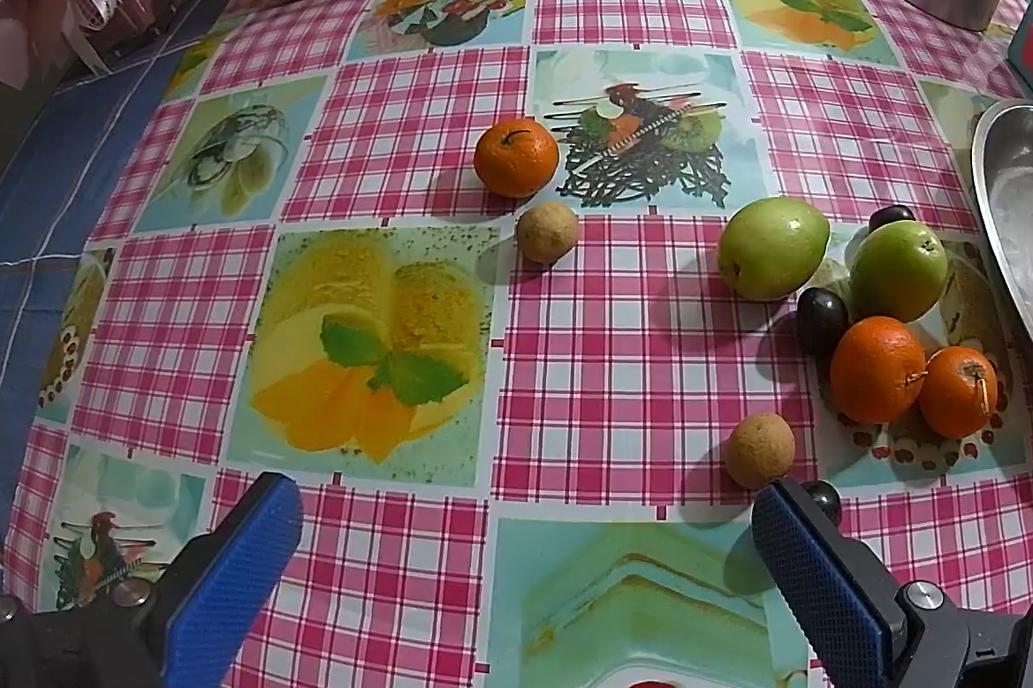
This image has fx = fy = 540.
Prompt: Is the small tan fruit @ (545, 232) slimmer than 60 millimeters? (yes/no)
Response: Yes

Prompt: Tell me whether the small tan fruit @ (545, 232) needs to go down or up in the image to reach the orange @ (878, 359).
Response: Down

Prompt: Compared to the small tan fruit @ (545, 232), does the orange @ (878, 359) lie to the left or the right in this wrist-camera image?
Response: Right

